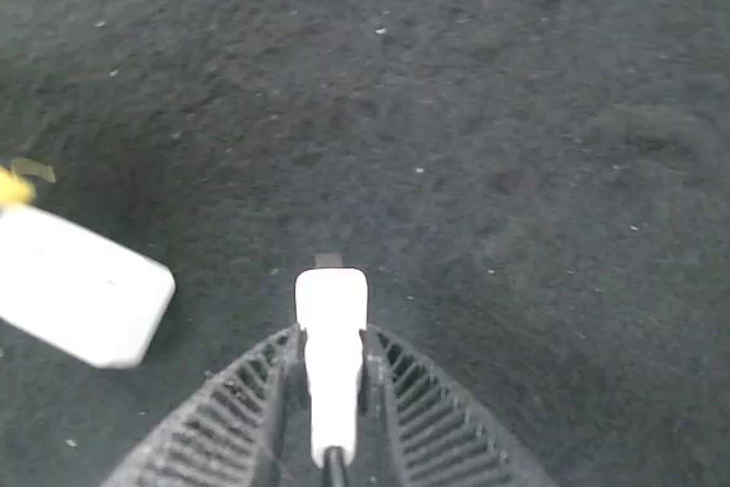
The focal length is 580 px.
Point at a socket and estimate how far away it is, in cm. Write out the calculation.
Pixel: (68, 302)
Edge pixels: (10, 323), (72, 223)
Size in pixels = √((72 - 10)² + (323 - 223)²) = 118 px
Real size ≈ 3.2 cm
Distance = focal length · real size / size in pixels = 580 · 3.2 / 118 = 15.7 cm
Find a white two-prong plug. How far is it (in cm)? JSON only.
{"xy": [333, 354], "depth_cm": 12.0}
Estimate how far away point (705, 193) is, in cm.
17.1
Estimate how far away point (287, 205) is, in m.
0.178
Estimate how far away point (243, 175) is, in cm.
18.0
